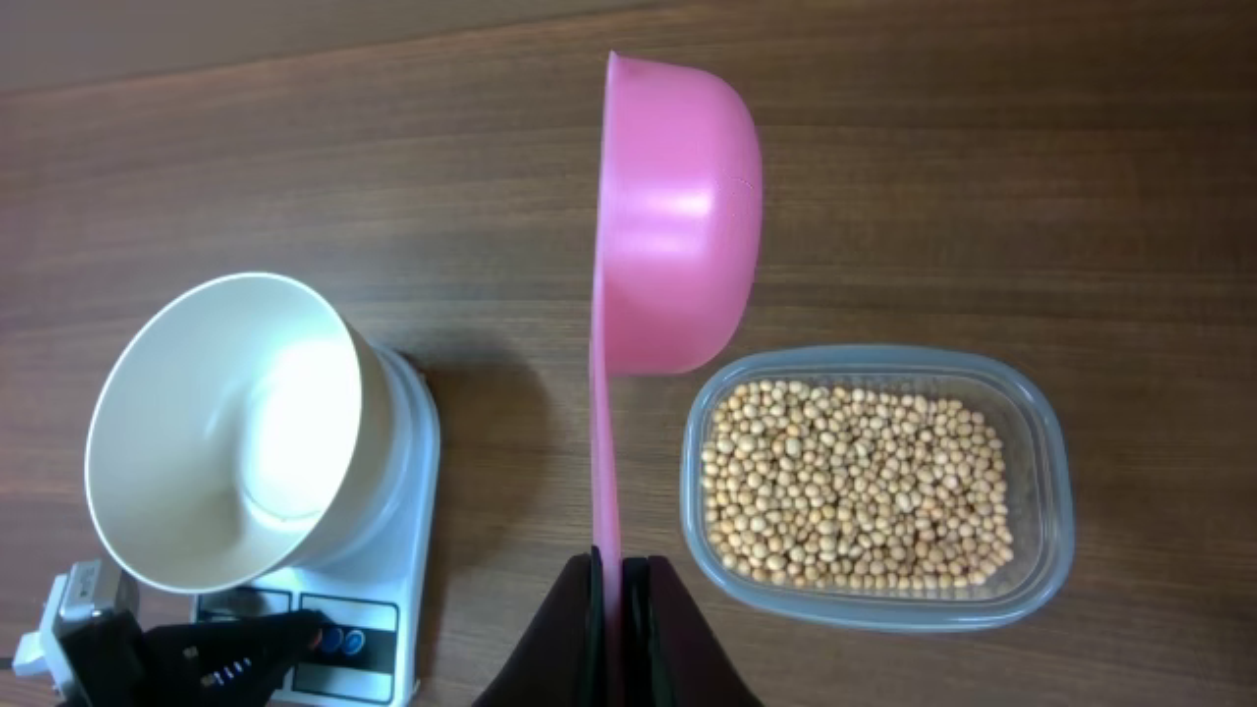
(1) Figure out whether the white scale at (364, 586) or the pink scoop at (682, 187) is nearer the camera.
Solution: The pink scoop
(2) If I'm looking through this camera, how far away is the bowl at (888, 370)? A rough figure will do.
Solution: 291 millimetres
(3) What would you say the width of the bowl at (888, 370) is? A rough figure will do.
Solution: 159 millimetres
